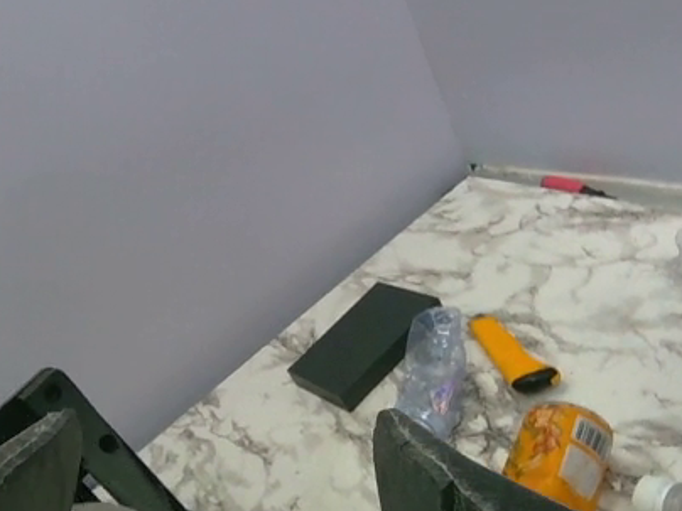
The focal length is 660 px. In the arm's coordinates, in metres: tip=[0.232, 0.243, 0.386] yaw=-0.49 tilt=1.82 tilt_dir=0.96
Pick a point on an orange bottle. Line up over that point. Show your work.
Orange bottle: pixel (557, 444)
Where the gripper would land: below the image
Offset right in the image ~ 0.094 m
Offset up in the image ~ 0.234 m
Image right, in the arm's axes = (cos(yaw), sin(yaw)) = (cos(-0.49), sin(-0.49)) = (0.882, -0.471)
Image up, in the arm's axes = (-sin(yaw), cos(yaw)) = (0.471, 0.882)
Move = offset right * image right + offset up * image up = 0.094 * (0.882, -0.471) + 0.234 * (0.471, 0.882) = (0.193, 0.162) m
New position = tip + move = (0.232, 0.243) + (0.193, 0.162) = (0.425, 0.405) m
Length of the move = sqrt(0.193**2 + 0.162**2) = 0.252 m
Lined up to begin with (within 0.02 m)? 0.252 >= 0.02, so no
